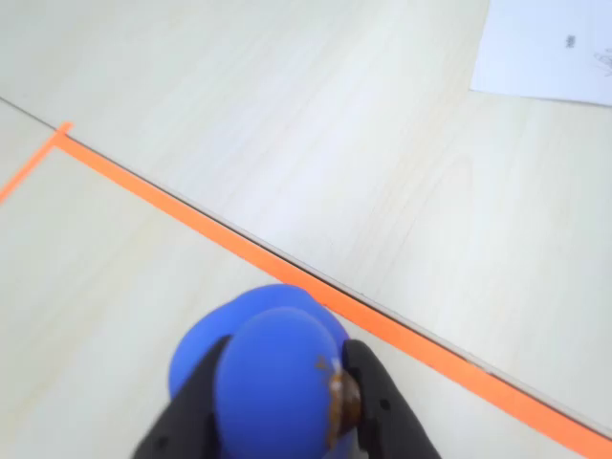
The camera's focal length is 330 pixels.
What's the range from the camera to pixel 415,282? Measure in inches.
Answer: Looks like 5.9 inches.
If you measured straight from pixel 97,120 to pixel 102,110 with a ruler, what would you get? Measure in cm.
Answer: It's about 1.0 centimetres.
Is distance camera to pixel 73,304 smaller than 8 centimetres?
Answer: Nope
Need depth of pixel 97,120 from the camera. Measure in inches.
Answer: 9.5 inches from the camera.
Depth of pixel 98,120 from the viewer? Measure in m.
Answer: About 0.242 metres.
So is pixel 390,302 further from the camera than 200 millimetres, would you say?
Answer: Nope
